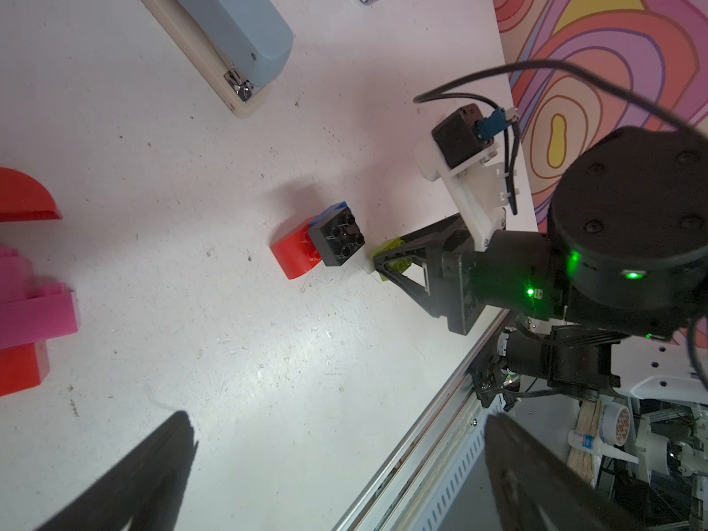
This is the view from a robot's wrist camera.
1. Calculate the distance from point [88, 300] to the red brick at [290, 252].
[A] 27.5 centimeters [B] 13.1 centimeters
[B]
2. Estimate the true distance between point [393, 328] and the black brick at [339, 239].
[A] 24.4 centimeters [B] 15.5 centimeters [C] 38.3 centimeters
[B]
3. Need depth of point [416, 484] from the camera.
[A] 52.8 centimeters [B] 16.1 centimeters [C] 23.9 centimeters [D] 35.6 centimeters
[D]
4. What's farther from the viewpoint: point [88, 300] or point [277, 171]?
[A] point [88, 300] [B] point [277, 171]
[B]
